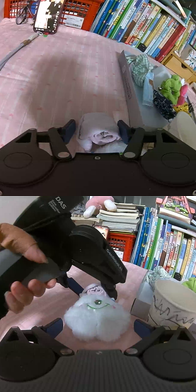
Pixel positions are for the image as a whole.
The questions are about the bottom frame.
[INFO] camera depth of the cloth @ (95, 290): 0.19 m.
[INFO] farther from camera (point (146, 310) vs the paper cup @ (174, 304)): Point (146, 310).
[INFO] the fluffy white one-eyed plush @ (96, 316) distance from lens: 0.14 m.
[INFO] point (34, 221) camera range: 0.08 m.
